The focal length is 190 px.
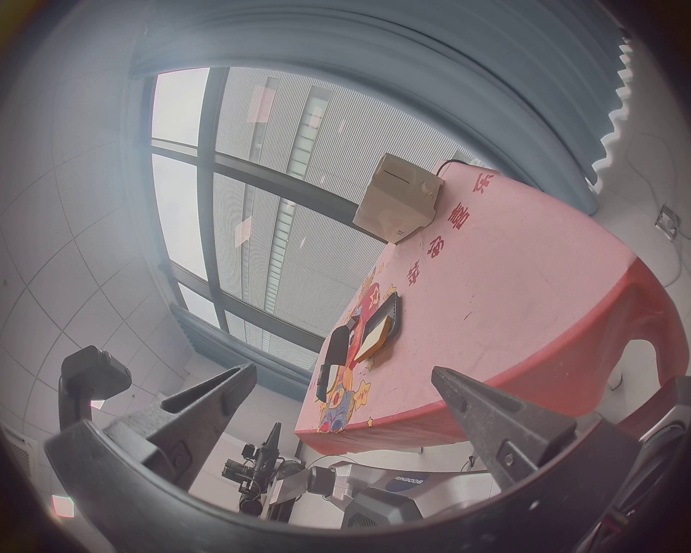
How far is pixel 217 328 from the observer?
2219mm

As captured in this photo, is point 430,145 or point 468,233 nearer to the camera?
point 468,233

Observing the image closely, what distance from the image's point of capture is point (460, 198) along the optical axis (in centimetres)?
29.3

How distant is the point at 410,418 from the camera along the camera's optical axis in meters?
0.186

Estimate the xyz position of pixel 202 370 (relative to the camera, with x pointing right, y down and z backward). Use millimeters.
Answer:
(-2906, 1923, -2960)

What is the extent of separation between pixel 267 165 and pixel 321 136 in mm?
379

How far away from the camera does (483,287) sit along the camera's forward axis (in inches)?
7.00

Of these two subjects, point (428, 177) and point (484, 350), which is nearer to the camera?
point (484, 350)

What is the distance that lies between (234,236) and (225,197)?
314mm

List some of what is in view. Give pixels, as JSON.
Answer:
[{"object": "bread", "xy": [375, 336]}]

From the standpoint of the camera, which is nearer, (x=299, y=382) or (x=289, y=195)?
(x=289, y=195)

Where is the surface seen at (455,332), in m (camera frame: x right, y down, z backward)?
(0.127, 0.065, -0.193)

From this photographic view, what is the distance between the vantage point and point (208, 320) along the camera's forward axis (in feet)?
7.775

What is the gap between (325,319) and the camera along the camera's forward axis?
67.39 inches

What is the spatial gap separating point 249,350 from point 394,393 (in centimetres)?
251.5

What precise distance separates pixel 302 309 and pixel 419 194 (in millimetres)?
1504

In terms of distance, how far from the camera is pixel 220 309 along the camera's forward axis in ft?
6.537

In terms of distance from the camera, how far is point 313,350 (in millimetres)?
1889
